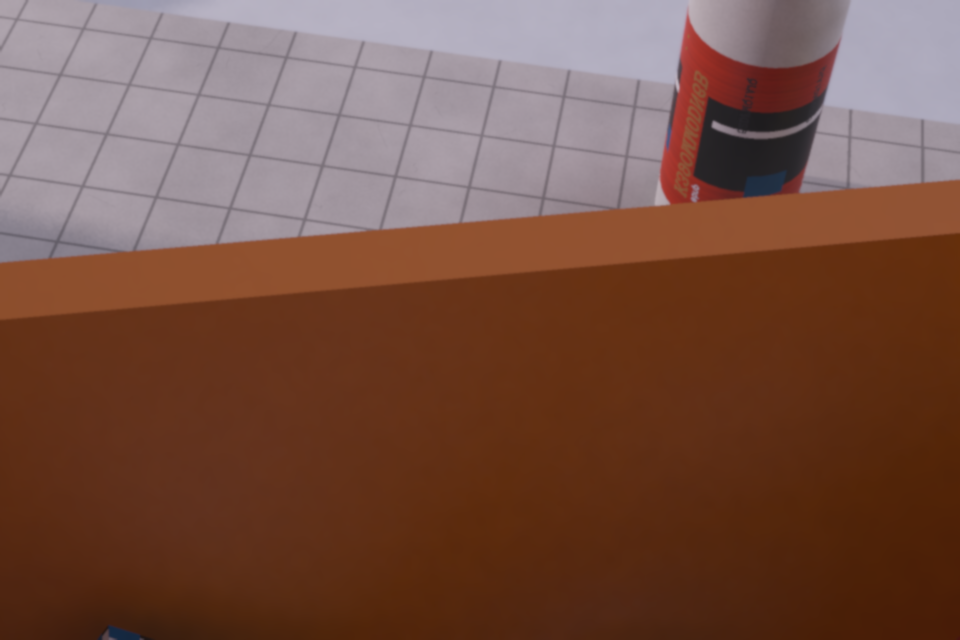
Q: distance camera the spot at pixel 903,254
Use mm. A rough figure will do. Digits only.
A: 286
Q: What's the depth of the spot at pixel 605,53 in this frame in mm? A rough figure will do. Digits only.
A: 1884
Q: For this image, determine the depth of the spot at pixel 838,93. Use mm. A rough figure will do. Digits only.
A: 1853
